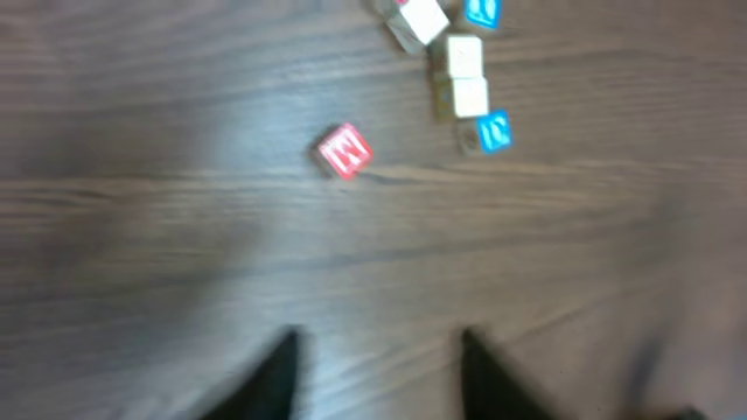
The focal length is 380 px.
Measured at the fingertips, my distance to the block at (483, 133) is 25.3 cm.
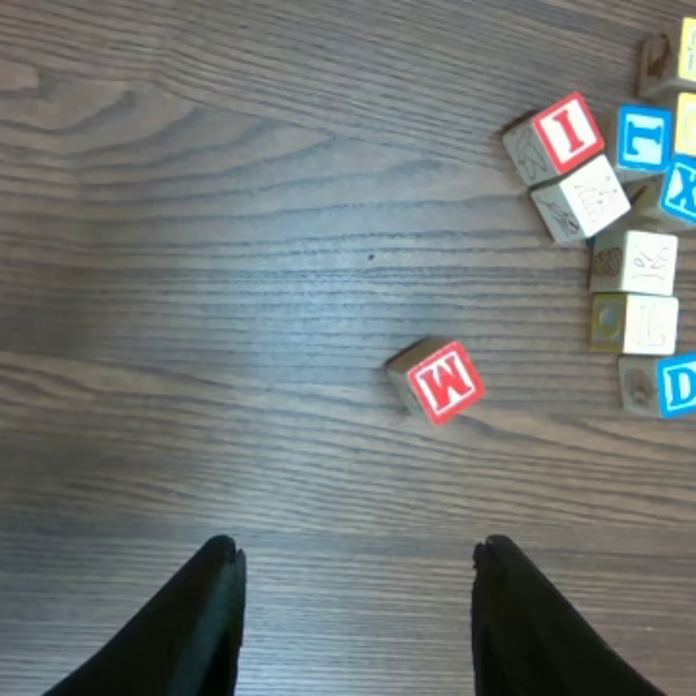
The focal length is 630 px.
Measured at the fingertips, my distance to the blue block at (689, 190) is 29.9 cm.
